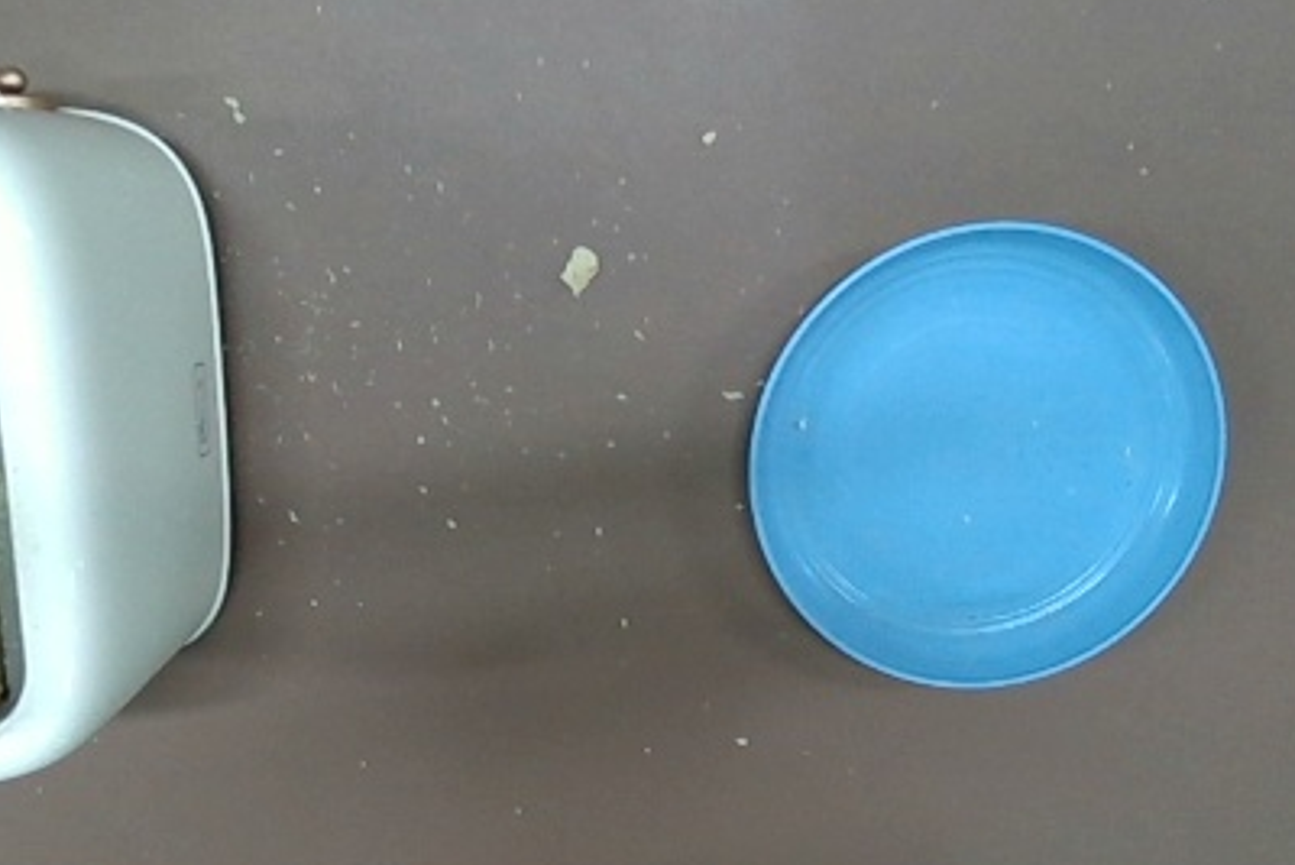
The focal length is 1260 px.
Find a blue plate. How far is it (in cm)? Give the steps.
Location: (992, 426)
Edge pixels: (752, 455), (1222, 455)
Apparent size = 1222 - 752 = 470 px
Real size ≈ 19.6 cm
Depth = focal length · real size / apparent size = 1260 · 19.6 / 470 = 52.5 cm
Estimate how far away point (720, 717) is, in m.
0.58
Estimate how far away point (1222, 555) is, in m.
0.55
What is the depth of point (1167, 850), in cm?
59.1
